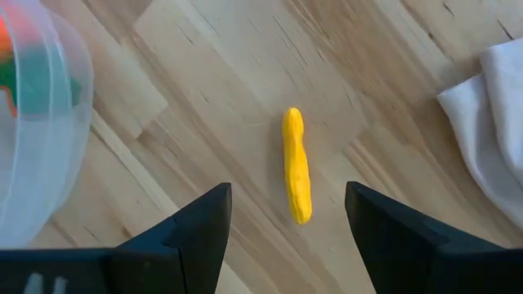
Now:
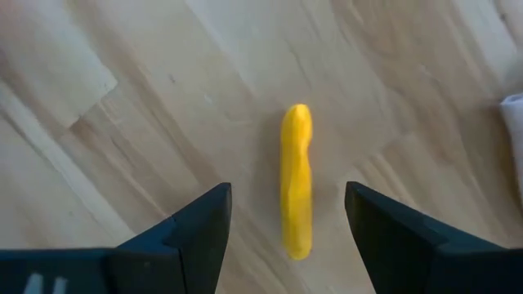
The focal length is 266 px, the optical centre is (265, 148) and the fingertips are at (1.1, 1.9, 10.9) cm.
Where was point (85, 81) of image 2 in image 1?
[147, 104]
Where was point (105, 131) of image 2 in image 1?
[160, 138]
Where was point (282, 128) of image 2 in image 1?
[282, 127]
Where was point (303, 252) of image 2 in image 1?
[305, 216]
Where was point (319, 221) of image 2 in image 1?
[316, 193]
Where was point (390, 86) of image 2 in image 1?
[357, 89]
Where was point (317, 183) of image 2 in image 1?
[312, 165]
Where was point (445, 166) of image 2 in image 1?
[408, 146]
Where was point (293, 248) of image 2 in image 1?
[297, 214]
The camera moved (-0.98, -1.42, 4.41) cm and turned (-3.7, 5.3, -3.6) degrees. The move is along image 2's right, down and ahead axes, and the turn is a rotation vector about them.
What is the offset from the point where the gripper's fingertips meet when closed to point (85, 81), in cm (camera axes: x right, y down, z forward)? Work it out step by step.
In image 1: (147, 104)
Lens distortion: small
Corrected for the turn = (147, 104) rotated by (3.7, -5.3, 3.6) degrees = (118, 75)
Disparity in x = 118 - 85 = 33 px
Pixels from centre = 118 - 265 = -147 px
Depth = (focal length · move right - pixels from centre · move ahead) / disparity = (266 · (-0.98) - (-147) · 4.41) / 33 = (-260.68 - (-648.27)) / 33 = 387.59 / 33 = 11.7 cm
Right of the camera = (x - centre x) · depth / focal length = (85 - 265) · 11.7 / 266 = -7.9 cm
Down from the camera = (y - centre y) · depth / focal length = (81 - 148) · 11.7 / 266 = -2.9 cm
From the fingertips = (right, down, depth) - fingertips = (-7.9, -2.9, 11.7) - (1.1, 1.9, 10.9) = (-9.0, -4.8, 0.8) cm
Between the fingers? no
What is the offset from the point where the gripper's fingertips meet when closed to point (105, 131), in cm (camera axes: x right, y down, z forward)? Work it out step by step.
In image 1: (160, 138)
Lens distortion: small
Corrected for the turn = (160, 138) rotated by (3.7, -5.3, 3.6) degrees = (131, 112)
Disparity in x = 131 - 105 = 26 px
Pixels from centre = 131 - 265 = -134 px
Depth = (focal length · move right - pixels from centre · move ahead) / disparity = (266 · (-0.98) - (-134) · 4.41) / 26 = (-260.68 - (-590.94)) / 26 = 330.26 / 26 = 12.7 cm
Right of the camera = (x - centre x) · depth / focal length = (105 - 265) · 12.7 / 266 = -7.6 cm
Down from the camera = (y - centre y) · depth / focal length = (131 - 148) · 12.7 / 266 = -0.8 cm
From the fingertips = (right, down, depth) - fingertips = (-7.6, -0.8, 12.7) - (1.1, 1.9, 10.9) = (-8.7, -2.7, 1.8) cm
Between the fingers? no
